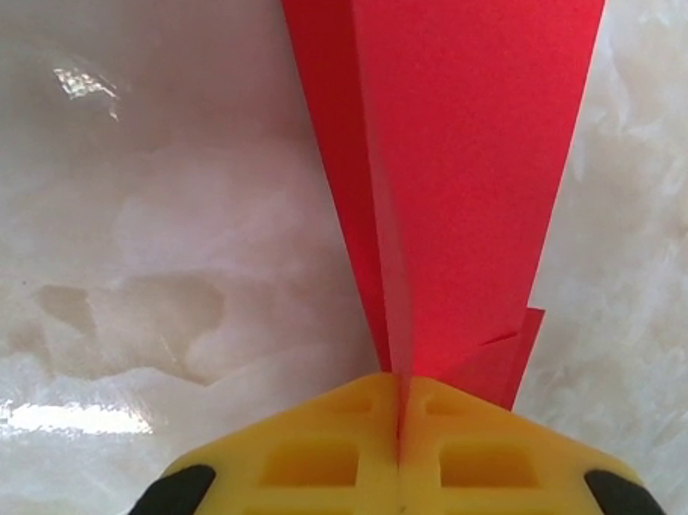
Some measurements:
In the gripper's frame, the red sheet at x=452, y=92 sits relative to its pointing line, up or down, at 2.5 cm up.
The forward distance from the fingertips along the gripper's pointing direction to the red sheet at x=452, y=92 is 8.4 cm.
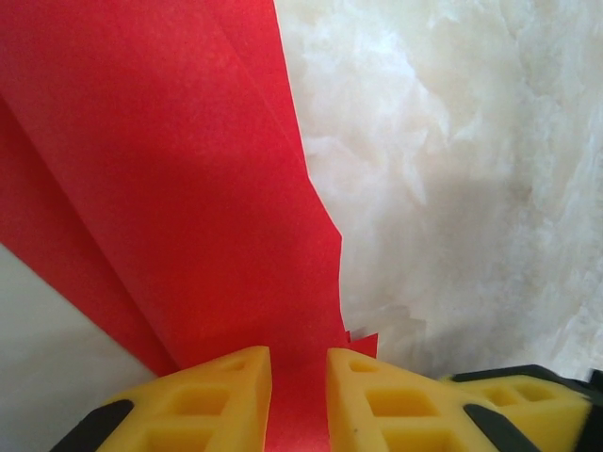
In the gripper's frame, the paper at x=188, y=188 sits relative to its pointing line, up or down, at 4.6 cm up.
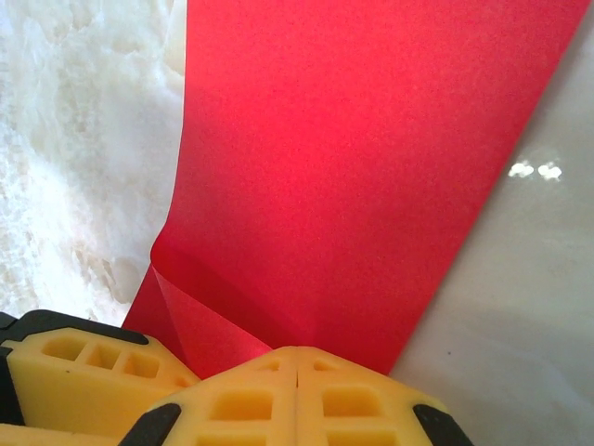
In the gripper's frame, the paper at x=353, y=167 sits relative to its pointing line, up or down, at 4.8 cm up.
